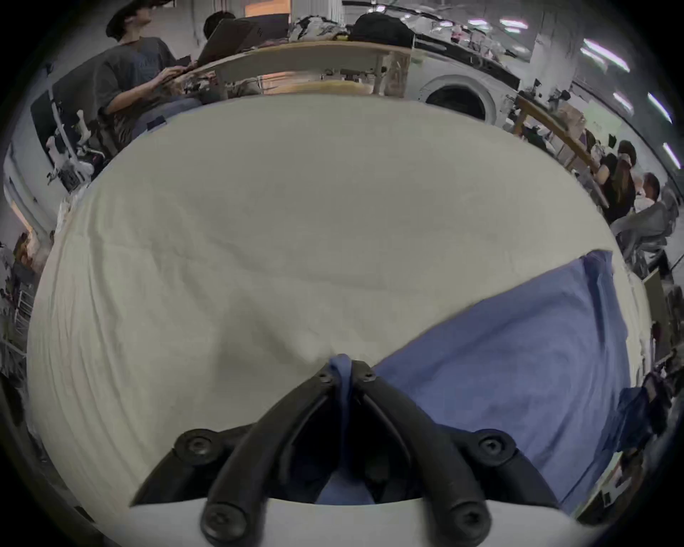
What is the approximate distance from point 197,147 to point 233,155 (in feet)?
0.377

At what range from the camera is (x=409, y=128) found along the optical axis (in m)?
0.301

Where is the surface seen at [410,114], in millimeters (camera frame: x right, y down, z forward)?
(160, -371, 359)

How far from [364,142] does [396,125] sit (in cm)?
12.6

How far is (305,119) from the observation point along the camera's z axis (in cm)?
29.5

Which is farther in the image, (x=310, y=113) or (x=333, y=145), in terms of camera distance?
(x=310, y=113)

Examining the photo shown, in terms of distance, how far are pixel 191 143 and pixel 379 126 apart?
1.152 feet

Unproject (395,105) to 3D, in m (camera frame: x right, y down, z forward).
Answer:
(0.140, -0.439, 0.397)

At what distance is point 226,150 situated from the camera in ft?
0.764

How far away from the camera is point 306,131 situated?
0.857 ft

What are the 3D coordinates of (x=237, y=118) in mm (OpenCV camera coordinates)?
(-228, -340, 317)

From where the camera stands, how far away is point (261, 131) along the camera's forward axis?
0.265m

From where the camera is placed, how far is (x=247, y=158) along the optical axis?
8.53 inches

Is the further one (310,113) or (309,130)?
(310,113)

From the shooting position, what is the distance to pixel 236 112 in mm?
346

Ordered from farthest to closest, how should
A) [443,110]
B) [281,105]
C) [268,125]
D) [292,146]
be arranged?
[443,110], [281,105], [268,125], [292,146]

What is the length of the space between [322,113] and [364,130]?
0.123 metres

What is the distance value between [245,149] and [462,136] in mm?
432

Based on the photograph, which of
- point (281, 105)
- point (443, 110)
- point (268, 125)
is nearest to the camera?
point (268, 125)

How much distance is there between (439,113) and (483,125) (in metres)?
0.190

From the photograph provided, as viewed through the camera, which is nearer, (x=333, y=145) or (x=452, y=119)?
(x=333, y=145)

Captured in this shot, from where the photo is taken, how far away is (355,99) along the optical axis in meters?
0.403

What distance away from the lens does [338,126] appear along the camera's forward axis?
0.913 feet
